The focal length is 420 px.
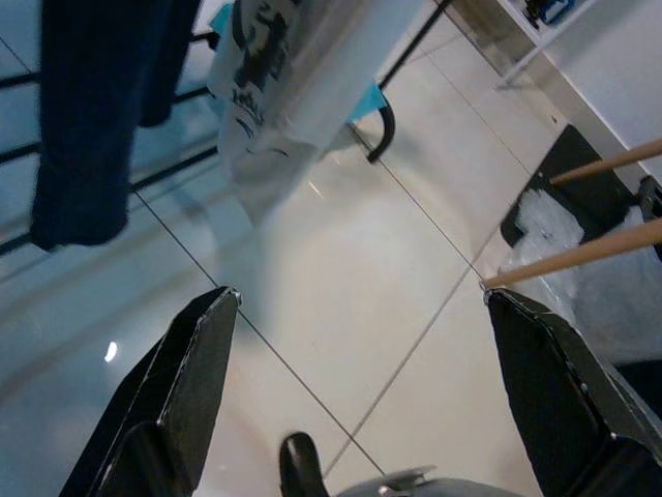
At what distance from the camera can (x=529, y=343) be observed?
0.089 metres

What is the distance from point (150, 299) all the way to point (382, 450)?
1.680ft

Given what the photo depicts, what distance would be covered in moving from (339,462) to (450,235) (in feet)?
2.126

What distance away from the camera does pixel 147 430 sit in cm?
6.6

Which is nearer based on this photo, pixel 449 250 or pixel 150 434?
pixel 150 434

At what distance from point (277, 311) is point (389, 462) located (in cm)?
35.8

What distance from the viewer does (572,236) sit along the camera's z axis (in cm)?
130.6

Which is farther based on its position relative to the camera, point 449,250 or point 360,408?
point 449,250

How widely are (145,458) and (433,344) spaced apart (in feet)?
3.109

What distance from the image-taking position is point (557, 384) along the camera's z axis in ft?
0.257

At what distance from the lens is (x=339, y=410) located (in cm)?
79.4

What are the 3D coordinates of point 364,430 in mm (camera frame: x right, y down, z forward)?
(57, 349, 799)

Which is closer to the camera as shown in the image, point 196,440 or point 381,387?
point 196,440

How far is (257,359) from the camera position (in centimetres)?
76.9

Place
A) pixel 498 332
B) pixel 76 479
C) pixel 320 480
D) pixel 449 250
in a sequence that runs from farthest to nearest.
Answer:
1. pixel 449 250
2. pixel 320 480
3. pixel 498 332
4. pixel 76 479

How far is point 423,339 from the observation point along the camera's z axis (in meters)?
0.952

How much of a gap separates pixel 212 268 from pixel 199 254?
3.8 cm

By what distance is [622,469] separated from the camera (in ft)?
0.218

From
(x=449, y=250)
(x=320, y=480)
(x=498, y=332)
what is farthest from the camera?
(x=449, y=250)

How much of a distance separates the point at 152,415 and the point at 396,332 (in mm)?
889

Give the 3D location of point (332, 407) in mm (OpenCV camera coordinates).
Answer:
(-4, 302, 790)

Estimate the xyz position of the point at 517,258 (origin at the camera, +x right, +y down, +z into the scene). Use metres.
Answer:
(0.518, 0.032, 1.187)

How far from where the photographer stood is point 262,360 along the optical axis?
0.772 meters
